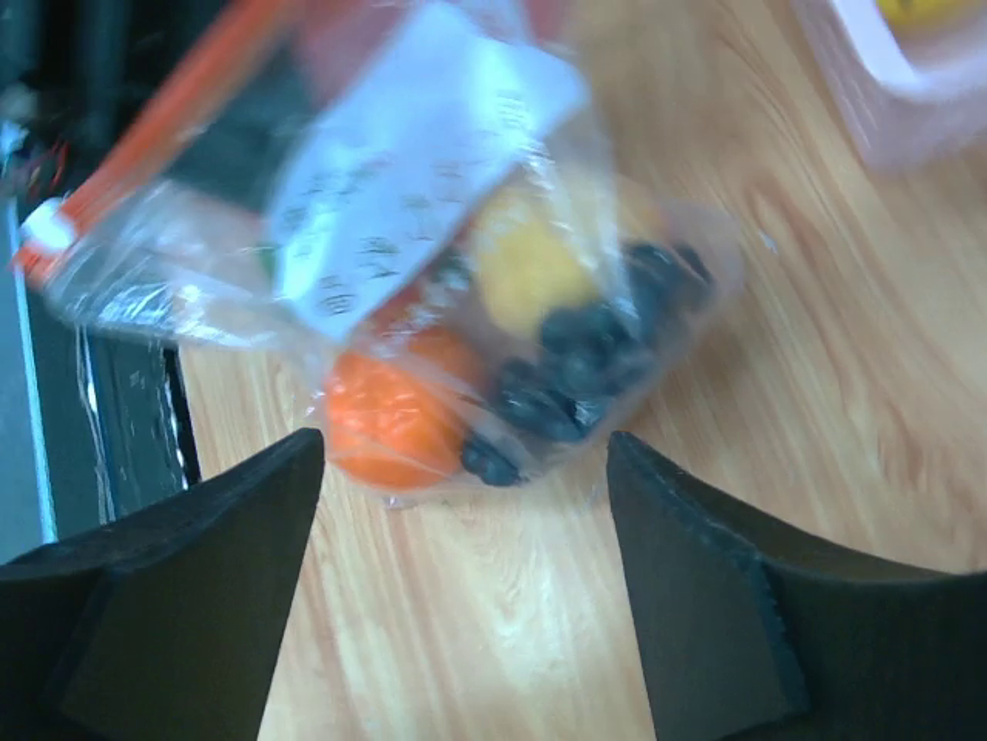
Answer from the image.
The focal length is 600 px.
Q1. Would a person facing the camera need to reach to their right to get the pink basket at [910, 96]?
A1. no

Q2. To centre the pink basket at [910, 96] in the photo, should the pink basket at [910, 96] be slid right or left, as seen from the camera?
A2. left

